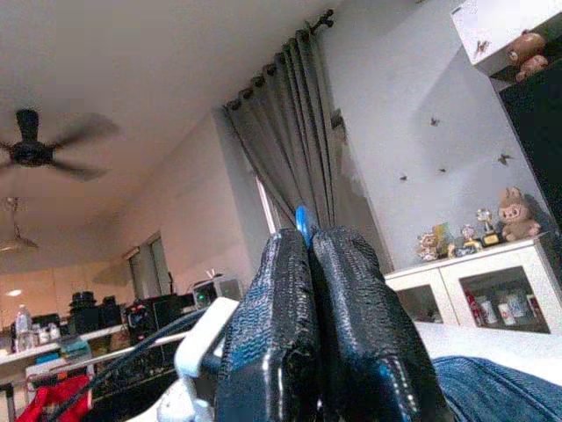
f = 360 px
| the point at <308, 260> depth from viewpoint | 0.08 m |
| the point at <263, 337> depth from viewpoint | 0.06 m |
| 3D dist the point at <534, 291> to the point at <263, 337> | 1.34 m |
